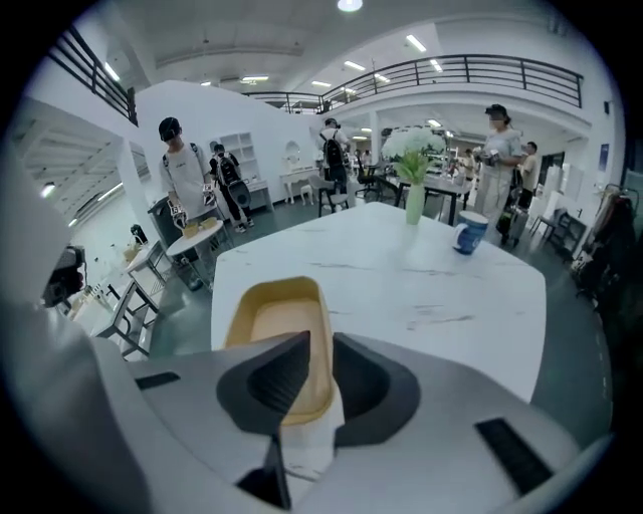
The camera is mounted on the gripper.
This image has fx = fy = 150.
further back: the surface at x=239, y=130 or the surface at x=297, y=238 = surface at x=239, y=130
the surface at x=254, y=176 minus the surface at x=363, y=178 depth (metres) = -0.45
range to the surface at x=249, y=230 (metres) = 2.59
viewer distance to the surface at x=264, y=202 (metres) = 3.36
